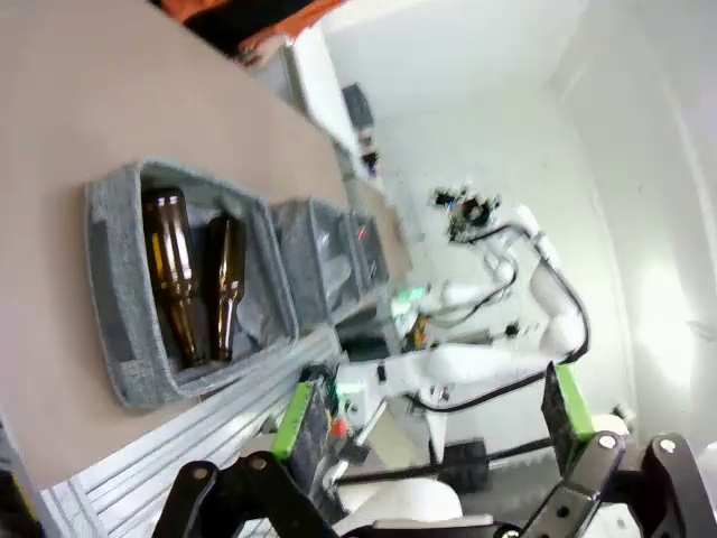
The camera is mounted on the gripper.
Tell me if point (167, 82) is farther away than point (197, 480). Write 1 for yes and 0 for no.
1
Tell me if point (635, 429) is farther away than point (86, 311). Write 1 for yes and 0 for no.
1
Tell me if point (477, 164) is farther away than point (252, 185). Write 1 for yes and 0 for no.
1
Determine whether point (625, 266) is located at a distance greater than 700cm from the camera. Write 1 for yes and 0 for no.
0
how far between point (477, 164) and point (252, 185)
Use cm.
316.3cm.
